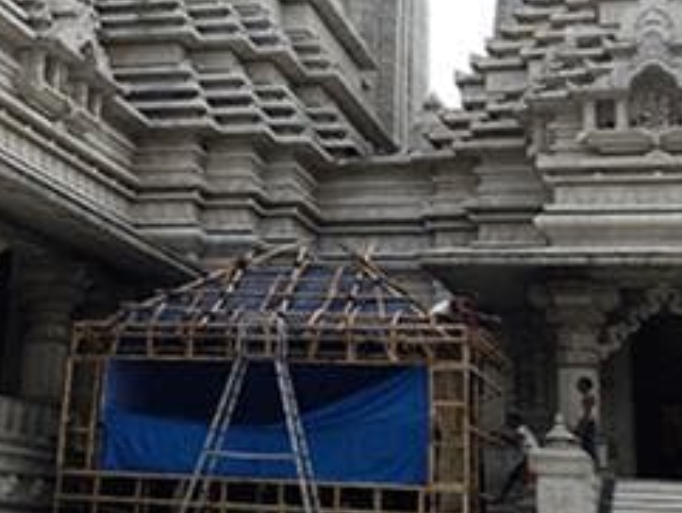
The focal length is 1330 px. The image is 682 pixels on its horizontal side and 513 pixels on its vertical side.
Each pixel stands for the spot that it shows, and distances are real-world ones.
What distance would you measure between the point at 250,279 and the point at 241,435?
2777 millimetres

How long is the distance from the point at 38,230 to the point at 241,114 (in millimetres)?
6480

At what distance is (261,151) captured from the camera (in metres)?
25.7

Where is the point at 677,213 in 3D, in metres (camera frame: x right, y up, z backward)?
(5.39, 0.72, -22.48)

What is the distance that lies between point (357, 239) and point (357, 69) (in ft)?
32.4

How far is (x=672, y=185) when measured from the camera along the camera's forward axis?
22837 mm

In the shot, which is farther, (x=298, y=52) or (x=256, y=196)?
(x=298, y=52)

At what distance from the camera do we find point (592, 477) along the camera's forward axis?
58.1ft

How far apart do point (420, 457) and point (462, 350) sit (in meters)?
1.54

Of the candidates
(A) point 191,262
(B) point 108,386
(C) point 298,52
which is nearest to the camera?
(B) point 108,386

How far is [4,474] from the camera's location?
18992mm

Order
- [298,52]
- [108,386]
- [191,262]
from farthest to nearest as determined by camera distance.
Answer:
[298,52] → [191,262] → [108,386]

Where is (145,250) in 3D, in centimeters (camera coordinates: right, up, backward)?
(-326, 8, -2213)

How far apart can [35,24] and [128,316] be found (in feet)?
16.7

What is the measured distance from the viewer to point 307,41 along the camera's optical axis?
97.4 ft

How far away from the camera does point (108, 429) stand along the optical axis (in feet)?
62.9

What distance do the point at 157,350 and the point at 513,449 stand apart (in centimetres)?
656

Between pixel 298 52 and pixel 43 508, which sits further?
pixel 298 52

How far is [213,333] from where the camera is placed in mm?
18899

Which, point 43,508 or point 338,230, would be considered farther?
point 338,230

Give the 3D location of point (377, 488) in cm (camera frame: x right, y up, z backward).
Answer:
(45, -305, -1816)

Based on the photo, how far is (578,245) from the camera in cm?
2243

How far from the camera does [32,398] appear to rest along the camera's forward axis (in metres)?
21.4
